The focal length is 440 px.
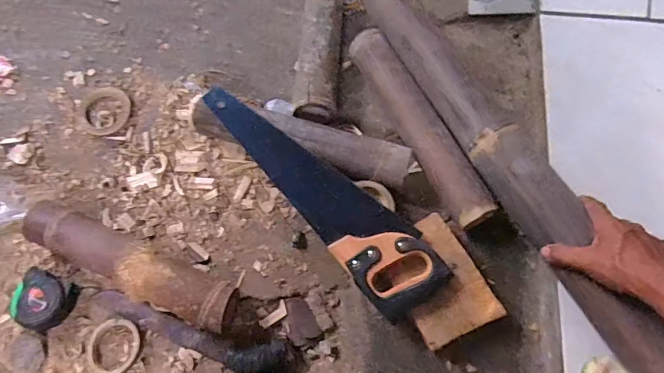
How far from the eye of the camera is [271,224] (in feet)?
2.302

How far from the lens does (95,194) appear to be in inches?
28.19

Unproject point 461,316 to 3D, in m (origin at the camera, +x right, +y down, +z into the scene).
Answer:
(0.177, 0.179, 0.599)

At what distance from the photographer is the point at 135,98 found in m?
0.787

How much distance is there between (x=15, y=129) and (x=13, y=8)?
0.262 metres

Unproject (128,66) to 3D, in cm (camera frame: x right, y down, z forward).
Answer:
(-37.6, -22.1, 80.7)

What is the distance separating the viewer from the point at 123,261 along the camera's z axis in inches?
24.03

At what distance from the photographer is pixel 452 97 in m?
0.665

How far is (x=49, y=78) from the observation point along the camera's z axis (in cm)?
79.0

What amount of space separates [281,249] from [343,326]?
0.496ft

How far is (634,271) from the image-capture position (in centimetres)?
45.3

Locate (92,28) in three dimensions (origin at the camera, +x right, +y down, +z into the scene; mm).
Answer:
(-456, -301, 830)

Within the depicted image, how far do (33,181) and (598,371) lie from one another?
0.878 meters

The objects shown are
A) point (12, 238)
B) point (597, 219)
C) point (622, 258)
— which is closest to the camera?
point (622, 258)

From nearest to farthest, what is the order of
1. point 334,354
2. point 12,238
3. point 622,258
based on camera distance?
point 622,258 < point 334,354 < point 12,238

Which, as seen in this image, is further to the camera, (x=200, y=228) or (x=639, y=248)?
(x=200, y=228)

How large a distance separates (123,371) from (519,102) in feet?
2.436

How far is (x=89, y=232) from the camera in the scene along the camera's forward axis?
0.658 metres

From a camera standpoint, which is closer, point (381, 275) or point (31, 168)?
point (381, 275)

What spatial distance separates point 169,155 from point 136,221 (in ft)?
0.401

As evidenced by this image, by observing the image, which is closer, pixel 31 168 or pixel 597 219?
pixel 597 219

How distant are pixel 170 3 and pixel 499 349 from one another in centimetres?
83.5

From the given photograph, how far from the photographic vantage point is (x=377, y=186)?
66.5 centimetres
